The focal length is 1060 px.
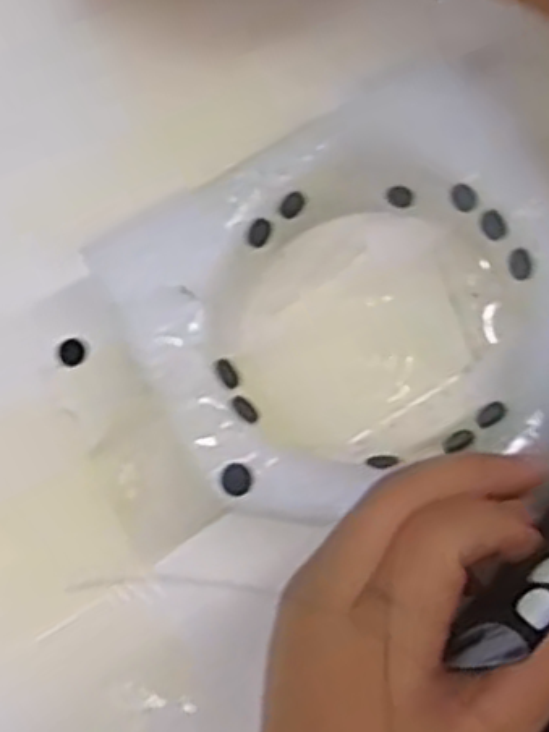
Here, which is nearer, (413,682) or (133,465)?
(413,682)

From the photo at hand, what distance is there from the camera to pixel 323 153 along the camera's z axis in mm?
351

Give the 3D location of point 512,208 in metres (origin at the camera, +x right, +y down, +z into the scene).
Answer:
(0.078, -0.052, 0.341)

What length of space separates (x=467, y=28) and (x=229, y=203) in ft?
0.370

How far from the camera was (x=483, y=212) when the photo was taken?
1.139 feet

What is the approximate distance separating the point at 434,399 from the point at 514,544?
0.108 metres

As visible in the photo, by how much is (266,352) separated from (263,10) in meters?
0.145

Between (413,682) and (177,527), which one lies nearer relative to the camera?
(413,682)

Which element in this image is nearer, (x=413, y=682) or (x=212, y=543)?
(x=413, y=682)

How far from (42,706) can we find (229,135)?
0.200 m

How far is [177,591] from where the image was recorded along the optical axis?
35.2cm

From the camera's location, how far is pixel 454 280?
37.3 cm

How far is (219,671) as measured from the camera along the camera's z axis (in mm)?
343

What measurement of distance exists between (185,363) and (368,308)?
0.075 meters

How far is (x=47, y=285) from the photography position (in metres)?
0.382

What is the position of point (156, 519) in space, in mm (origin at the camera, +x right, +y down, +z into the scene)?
(-39, 50, 358)

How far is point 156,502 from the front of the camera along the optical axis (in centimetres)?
35.8

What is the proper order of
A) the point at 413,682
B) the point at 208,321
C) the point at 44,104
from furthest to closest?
the point at 44,104, the point at 208,321, the point at 413,682

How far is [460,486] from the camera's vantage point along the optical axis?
0.902 feet

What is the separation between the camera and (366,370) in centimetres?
36.9

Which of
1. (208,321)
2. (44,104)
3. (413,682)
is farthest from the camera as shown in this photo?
(44,104)

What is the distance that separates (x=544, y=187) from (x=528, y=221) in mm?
16

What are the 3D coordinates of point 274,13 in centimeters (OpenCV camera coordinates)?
(0.0, -13.9, 41.2)
